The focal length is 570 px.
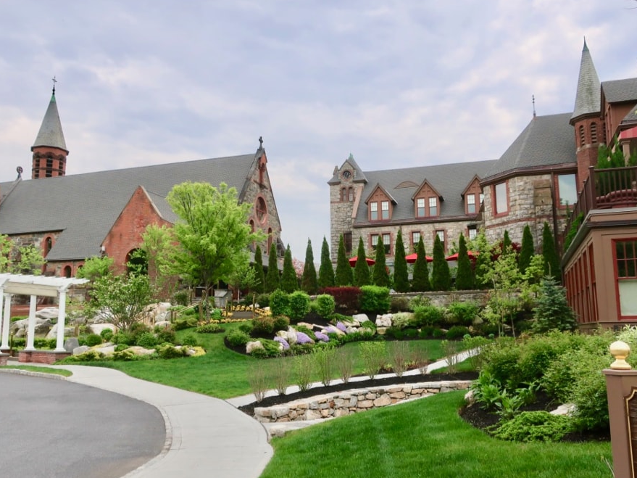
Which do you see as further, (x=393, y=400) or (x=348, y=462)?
(x=393, y=400)

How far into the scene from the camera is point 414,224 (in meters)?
45.5

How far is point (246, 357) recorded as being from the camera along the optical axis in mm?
20859

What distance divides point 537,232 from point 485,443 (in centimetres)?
2853

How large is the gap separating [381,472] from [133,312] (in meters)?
21.1

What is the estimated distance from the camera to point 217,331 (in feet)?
80.9

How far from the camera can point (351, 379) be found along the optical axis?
590 inches

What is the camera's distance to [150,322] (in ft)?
91.8

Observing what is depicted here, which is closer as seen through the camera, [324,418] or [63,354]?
[324,418]

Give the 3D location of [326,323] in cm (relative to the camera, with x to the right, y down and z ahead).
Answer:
(36, 390, 2650)

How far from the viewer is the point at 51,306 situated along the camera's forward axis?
40.0 metres

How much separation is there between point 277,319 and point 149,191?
26328 mm

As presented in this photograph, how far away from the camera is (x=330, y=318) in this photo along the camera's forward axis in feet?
88.5

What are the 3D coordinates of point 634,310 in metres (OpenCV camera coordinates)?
(7.40, 1.67, 13.64)

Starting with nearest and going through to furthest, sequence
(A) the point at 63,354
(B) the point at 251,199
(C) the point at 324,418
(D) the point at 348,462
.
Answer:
(D) the point at 348,462, (C) the point at 324,418, (A) the point at 63,354, (B) the point at 251,199

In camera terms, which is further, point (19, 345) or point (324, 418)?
point (19, 345)

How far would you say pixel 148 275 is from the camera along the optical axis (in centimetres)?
3605

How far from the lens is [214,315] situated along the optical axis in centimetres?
2846

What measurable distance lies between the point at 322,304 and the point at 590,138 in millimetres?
17698

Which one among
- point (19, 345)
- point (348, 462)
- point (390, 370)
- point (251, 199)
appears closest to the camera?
point (348, 462)

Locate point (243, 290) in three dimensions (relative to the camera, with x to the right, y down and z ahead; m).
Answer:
(-5.57, 3.83, 42.35)

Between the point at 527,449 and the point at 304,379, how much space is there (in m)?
7.29

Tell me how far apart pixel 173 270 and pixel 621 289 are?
2094cm
